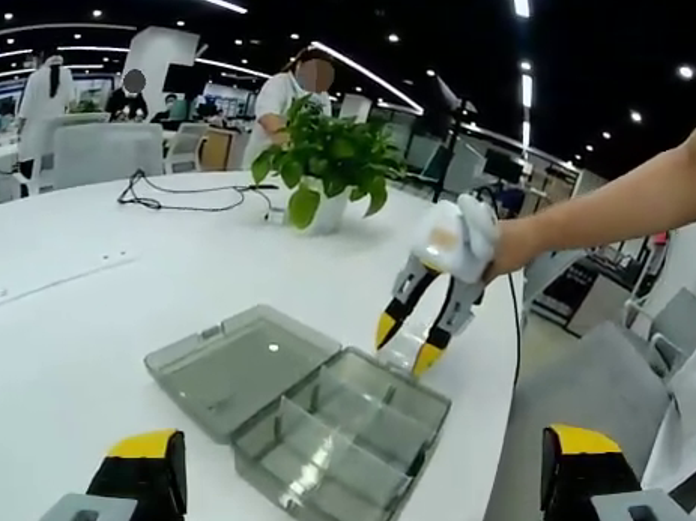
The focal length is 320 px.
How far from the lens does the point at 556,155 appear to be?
492.8cm

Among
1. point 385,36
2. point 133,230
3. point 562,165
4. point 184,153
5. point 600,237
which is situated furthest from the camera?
point 562,165

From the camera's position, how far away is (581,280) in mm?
2369

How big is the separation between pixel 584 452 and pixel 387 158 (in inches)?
27.44

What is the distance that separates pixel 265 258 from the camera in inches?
21.85

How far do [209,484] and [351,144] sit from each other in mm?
643

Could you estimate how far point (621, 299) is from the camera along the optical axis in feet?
6.707

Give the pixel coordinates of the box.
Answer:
(340,439)

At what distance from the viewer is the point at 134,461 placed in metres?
0.062

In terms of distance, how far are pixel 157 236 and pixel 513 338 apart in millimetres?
698

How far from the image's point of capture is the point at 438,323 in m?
0.326

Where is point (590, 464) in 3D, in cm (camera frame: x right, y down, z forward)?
(7.3, 5.9, 5.8)

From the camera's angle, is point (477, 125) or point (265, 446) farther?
point (477, 125)

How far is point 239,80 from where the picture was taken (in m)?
4.735

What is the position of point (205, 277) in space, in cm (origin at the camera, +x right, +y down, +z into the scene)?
(-21.6, 2.1, 44.6)

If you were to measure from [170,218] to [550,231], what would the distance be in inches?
27.79

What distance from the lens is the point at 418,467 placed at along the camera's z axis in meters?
0.196

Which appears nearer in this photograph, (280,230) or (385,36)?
(280,230)
